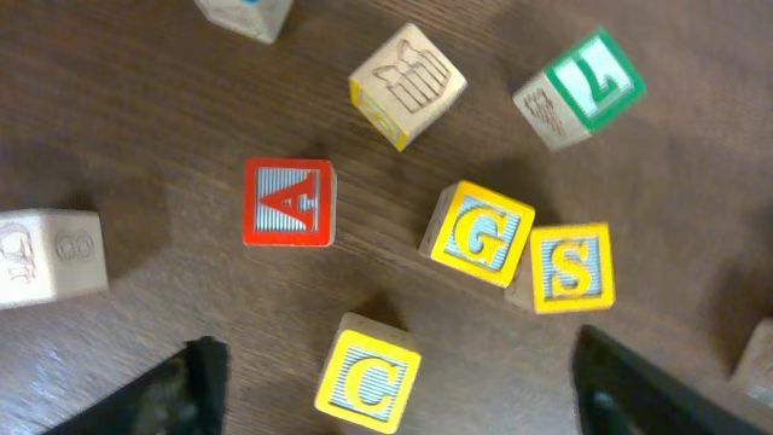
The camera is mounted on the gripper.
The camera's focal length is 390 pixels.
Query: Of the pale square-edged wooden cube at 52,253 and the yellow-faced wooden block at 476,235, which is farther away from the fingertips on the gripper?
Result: pale square-edged wooden cube
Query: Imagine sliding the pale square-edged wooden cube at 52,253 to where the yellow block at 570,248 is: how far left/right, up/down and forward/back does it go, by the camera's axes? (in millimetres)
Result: right 182, then up 1, then forward 9
